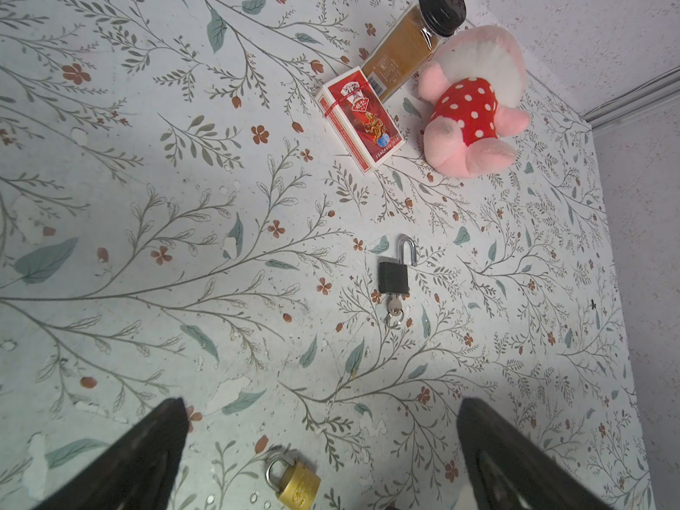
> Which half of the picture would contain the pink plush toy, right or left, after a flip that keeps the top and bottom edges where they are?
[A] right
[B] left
[B] left
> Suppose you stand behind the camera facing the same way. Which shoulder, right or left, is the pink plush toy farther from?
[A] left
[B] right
[A] left
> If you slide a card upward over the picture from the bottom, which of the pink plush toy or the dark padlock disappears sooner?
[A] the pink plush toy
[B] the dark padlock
[B] the dark padlock
